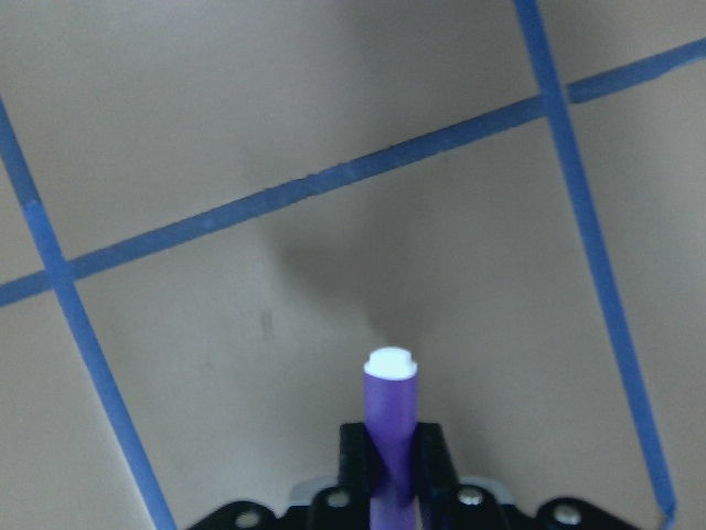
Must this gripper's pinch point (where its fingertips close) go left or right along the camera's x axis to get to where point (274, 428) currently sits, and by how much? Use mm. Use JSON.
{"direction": "left", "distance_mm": 52}

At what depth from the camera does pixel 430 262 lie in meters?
0.24

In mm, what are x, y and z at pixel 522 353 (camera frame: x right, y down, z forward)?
(79, 43, 244)

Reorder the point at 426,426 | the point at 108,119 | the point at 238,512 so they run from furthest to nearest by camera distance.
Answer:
1. the point at 108,119
2. the point at 426,426
3. the point at 238,512

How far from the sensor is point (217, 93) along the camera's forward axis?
22.9 cm

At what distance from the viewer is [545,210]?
0.776 ft

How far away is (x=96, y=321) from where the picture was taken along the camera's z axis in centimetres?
23.9

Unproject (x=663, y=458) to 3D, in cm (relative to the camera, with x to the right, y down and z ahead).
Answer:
(15.1, 9.6, 25.1)

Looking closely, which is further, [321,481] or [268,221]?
[268,221]

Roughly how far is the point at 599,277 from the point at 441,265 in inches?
2.95

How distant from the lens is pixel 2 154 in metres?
0.23

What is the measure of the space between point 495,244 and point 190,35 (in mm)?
167

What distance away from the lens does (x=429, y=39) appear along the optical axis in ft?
0.75

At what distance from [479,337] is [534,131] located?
98mm

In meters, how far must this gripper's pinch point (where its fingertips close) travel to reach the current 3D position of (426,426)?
0.02

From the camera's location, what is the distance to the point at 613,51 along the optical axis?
0.752 feet

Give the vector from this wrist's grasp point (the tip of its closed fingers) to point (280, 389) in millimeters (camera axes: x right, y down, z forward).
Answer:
(-48, 1, 83)

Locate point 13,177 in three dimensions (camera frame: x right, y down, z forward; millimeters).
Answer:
(-156, -40, 231)

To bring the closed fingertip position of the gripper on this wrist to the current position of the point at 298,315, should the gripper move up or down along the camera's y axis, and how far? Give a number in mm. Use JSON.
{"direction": "up", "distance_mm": 35}

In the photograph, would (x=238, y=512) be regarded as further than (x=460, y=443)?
No

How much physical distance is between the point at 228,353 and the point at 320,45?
0.483ft

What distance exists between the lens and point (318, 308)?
0.787 feet

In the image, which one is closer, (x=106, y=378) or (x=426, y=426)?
(x=426, y=426)

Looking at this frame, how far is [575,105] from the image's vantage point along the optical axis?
0.23m

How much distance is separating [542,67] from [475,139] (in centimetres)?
4.3

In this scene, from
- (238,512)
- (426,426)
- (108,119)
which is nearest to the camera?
(238,512)

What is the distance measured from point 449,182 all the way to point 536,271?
5.9cm
